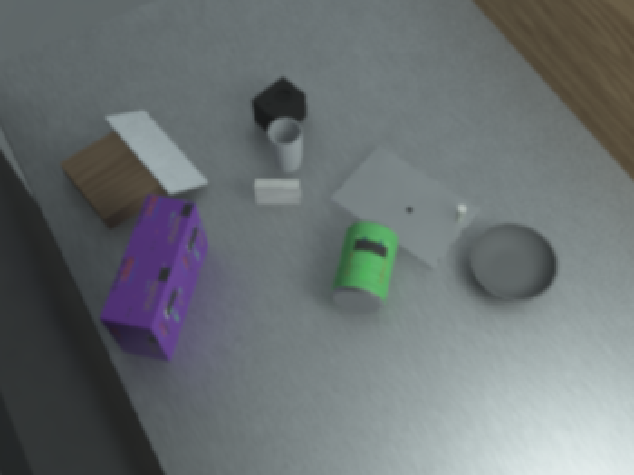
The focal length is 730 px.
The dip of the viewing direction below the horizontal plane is 61°.
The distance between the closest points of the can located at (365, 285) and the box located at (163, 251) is 19.4 centimeters.
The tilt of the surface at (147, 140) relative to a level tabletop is 27°.
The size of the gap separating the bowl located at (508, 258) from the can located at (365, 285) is 10.4 centimeters.
